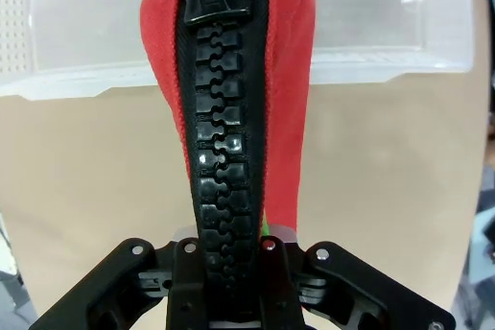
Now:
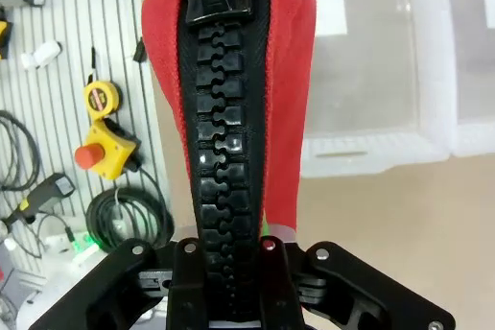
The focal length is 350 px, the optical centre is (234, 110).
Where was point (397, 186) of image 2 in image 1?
[171, 134]
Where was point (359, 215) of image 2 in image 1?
[132, 165]
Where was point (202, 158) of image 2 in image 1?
moved
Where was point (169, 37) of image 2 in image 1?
on the gripper
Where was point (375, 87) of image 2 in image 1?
[138, 13]
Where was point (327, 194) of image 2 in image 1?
[97, 137]
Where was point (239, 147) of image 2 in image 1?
moved
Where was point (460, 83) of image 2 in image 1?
hidden
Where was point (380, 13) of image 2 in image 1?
out of view
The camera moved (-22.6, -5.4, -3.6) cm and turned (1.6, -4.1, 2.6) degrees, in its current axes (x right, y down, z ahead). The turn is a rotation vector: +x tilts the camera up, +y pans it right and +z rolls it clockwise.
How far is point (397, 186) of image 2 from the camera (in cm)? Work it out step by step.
Match in image 1: (171, 134)
Lens distortion: too large to triangulate
Estimated depth ≈ 37.2 cm
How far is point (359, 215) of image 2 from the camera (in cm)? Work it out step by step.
Match in image 1: (132, 165)
Lens distortion: too large to triangulate
Estimated depth ≈ 38.7 cm
